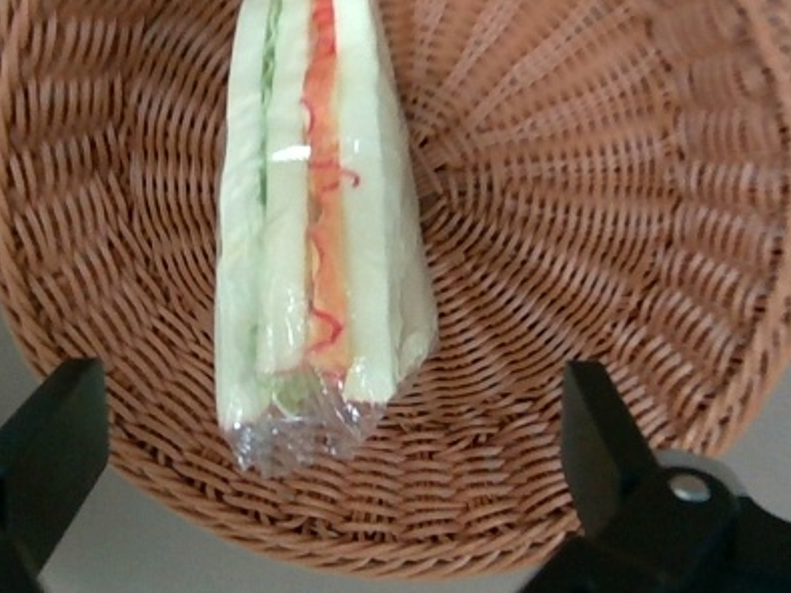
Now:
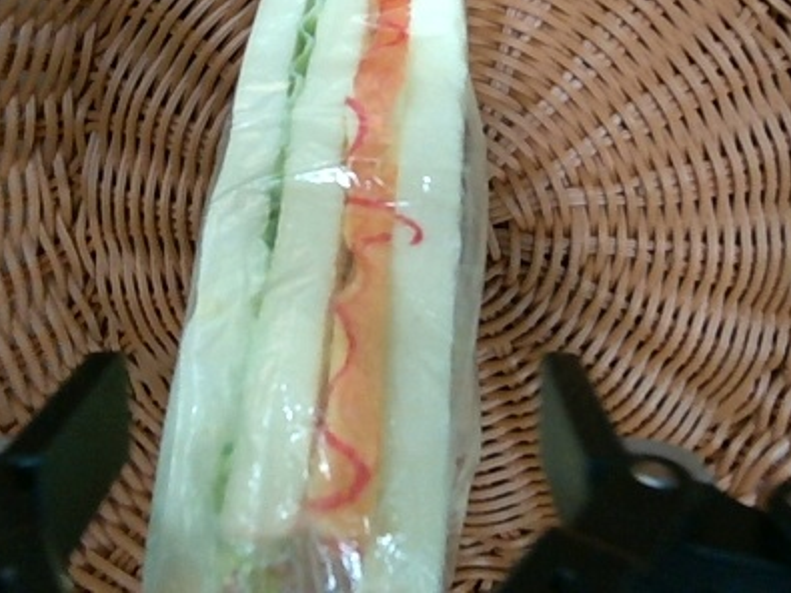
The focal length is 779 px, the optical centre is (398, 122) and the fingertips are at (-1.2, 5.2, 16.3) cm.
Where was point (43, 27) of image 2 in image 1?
[84, 81]
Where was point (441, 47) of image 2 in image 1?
[359, 52]
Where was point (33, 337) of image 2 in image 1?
[117, 307]
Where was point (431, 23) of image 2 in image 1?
[350, 36]
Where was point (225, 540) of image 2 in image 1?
[260, 378]
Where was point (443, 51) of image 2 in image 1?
[361, 54]
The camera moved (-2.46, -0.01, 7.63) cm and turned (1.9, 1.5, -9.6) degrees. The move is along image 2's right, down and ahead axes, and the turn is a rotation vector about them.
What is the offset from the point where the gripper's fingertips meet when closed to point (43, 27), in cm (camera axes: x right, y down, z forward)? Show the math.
Same point in image 1: (84, 81)
Lens distortion: small
Without the rotation = (84, 81) rotated by (-1.9, -1.5, 9.6) degrees = (70, 53)
Disparity in x = 70 - 43 = 27 px
Pixels from centre = 70 - 398 = -328 px
Depth = (focal length * move right - pixels from centre * move ahead) / disparity = (779 * (-2.46) - (-328) * 7.63) / 27 = (-1916.34 - (-2502.64)) / 27 = 586.3 / 27 = 21.7 cm
Right of the camera = (x - centre x) * depth / focal length = (43 - 398) * 21.7 / 779 = -9.9 cm
Down from the camera = (y - centre y) * depth / focal length = (27 - 122) * 21.7 / 779 = -2.6 cm
From the fingertips = (right, down, depth) - fingertips = (-9.9, -2.6, 21.7) - (-1.2, 5.2, 16.3) = (-8.7, -7.8, 5.4) cm
Between the fingers? no
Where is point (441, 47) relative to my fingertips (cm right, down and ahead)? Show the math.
Same point in image 1: (359, 52)
Lens distortion: small
Without the rotation = (359, 52) rotated by (-1.9, -1.5, 9.6) degrees = (349, 71)
Disparity in x = 349 - 441 = -92 px
Pixels from centre = 349 - 398 = -49 px
Depth = (focal length * move right - pixels from centre * move ahead) / disparity = (779 * (-2.46) - (-49) * 7.63) / (-92) = (-1916.34 - (-373.87)) / (-92) = -1542.47 / (-92) = 16.8 cm
Right of the camera = (x - centre x) * depth / focal length = (441 - 398) * 16.8 / 779 = 0.9 cm
Down from the camera = (y - centre y) * depth / focal length = (47 - 122) * 16.8 / 779 = -1.6 cm
From the fingertips = (right, down, depth) - fingertips = (0.9, -1.6, 16.8) - (-1.2, 5.2, 16.3) = (2.1, -6.8, 0.5) cm
Between the fingers? no
